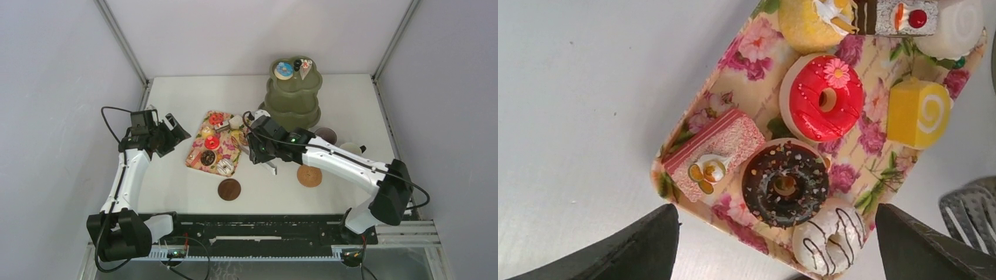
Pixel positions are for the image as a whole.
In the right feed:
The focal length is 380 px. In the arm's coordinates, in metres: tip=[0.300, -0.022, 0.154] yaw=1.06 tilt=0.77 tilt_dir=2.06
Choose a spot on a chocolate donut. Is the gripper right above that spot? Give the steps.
Chocolate donut: pixel (786, 184)
Going straight down, the gripper lands at: (700, 157)
Offset right in the image ~ 0.069 m
Offset up in the image ~ -0.030 m
Image right, in the arm's axes = (cos(yaw), sin(yaw)) = (cos(1.06), sin(1.06)) = (0.489, 0.872)
Image up, in the arm's axes = (-sin(yaw), cos(yaw)) = (-0.872, 0.489)
Move = offset right * image right + offset up * image up = 0.069 * (0.489, 0.872) + (-0.030) * (-0.872, 0.489) = (0.060, 0.045) m
New position = tip + move = (0.300, -0.022) + (0.060, 0.045) = (0.360, 0.023) m
Length of the move = sqrt(0.060**2 + 0.045**2) = 0.075 m
Lined up (within 0.02 m)? 0.075 >= 0.02, so no
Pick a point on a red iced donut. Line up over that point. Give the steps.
Red iced donut: pixel (822, 96)
Going straight down, the gripper lands at: (700, 157)
Offset right in the image ~ 0.108 m
Offset up in the image ~ 0.033 m
Image right, in the arm's axes = (cos(yaw), sin(yaw)) = (cos(1.06), sin(1.06)) = (0.489, 0.872)
Image up, in the arm's axes = (-sin(yaw), cos(yaw)) = (-0.872, 0.489)
Move = offset right * image right + offset up * image up = 0.108 * (0.489, 0.872) + 0.033 * (-0.872, 0.489) = (0.024, 0.110) m
New position = tip + move = (0.300, -0.022) + (0.024, 0.110) = (0.324, 0.088) m
Length of the move = sqrt(0.024**2 + 0.110**2) = 0.113 m
Lined up to begin with (within 0.02 m)? 0.113 >= 0.02, so no
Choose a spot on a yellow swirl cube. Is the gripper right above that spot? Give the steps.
Yellow swirl cube: pixel (919, 112)
Going straight down, the gripper lands at: (700, 157)
Offset right in the image ~ 0.193 m
Offset up in the image ~ 0.018 m
Image right, in the arm's axes = (cos(yaw), sin(yaw)) = (cos(1.06), sin(1.06)) = (0.489, 0.872)
Image up, in the arm's axes = (-sin(yaw), cos(yaw)) = (-0.872, 0.489)
Move = offset right * image right + offset up * image up = 0.193 * (0.489, 0.872) + 0.018 * (-0.872, 0.489) = (0.079, 0.177) m
New position = tip + move = (0.300, -0.022) + (0.079, 0.177) = (0.379, 0.155) m
Length of the move = sqrt(0.079**2 + 0.177**2) = 0.194 m
Lined up (within 0.02 m)? 0.194 >= 0.02, so no
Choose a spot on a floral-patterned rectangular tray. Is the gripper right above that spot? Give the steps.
Floral-patterned rectangular tray: pixel (745, 51)
Going straight down, the gripper lands at: (700, 157)
Offset right in the image ~ 0.047 m
Offset up in the image ~ 0.068 m
Image right, in the arm's axes = (cos(yaw), sin(yaw)) = (cos(1.06), sin(1.06)) = (0.489, 0.872)
Image up, in the arm's axes = (-sin(yaw), cos(yaw)) = (-0.872, 0.489)
Move = offset right * image right + offset up * image up = 0.047 * (0.489, 0.872) + 0.068 * (-0.872, 0.489) = (-0.036, 0.074) m
New position = tip + move = (0.300, -0.022) + (-0.036, 0.074) = (0.264, 0.052) m
Length of the move = sqrt((-0.036)**2 + 0.074**2) = 0.082 m
Lined up (within 0.02 m)? 0.082 >= 0.02, so no
